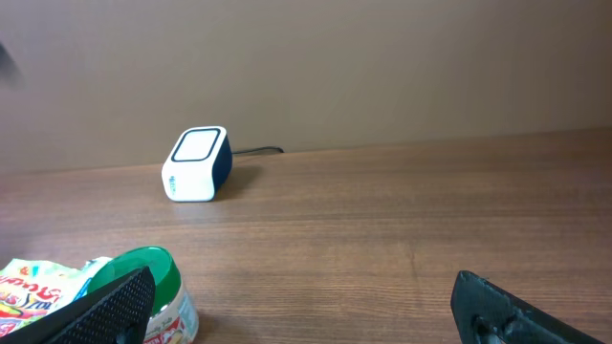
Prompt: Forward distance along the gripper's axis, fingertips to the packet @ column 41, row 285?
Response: 17.5 cm

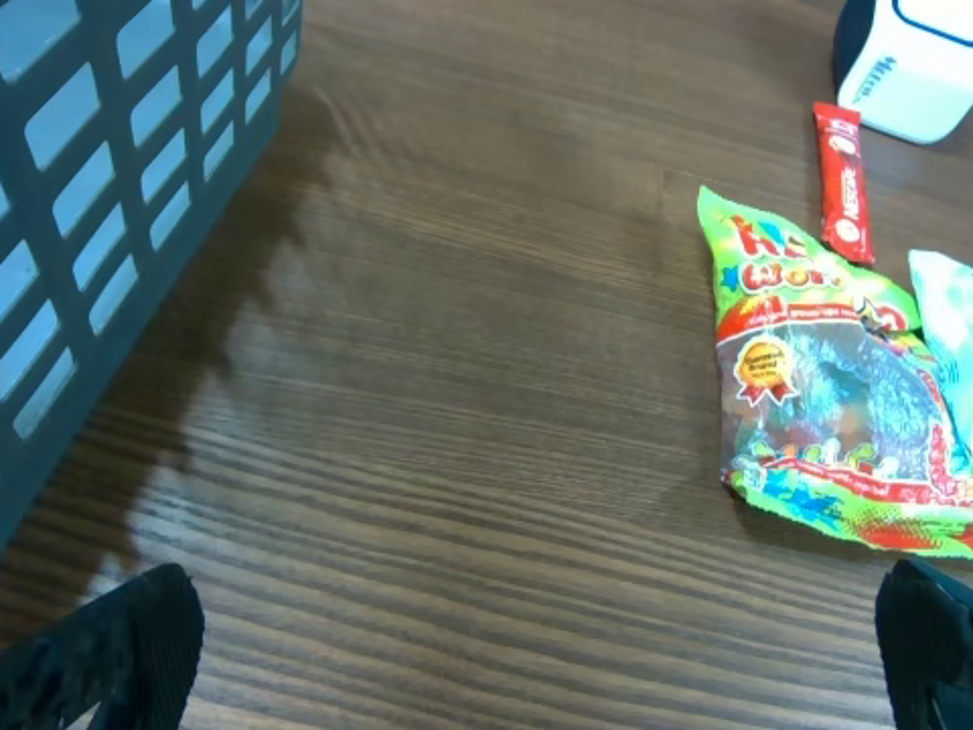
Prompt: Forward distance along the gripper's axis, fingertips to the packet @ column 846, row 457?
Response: 15.5 cm

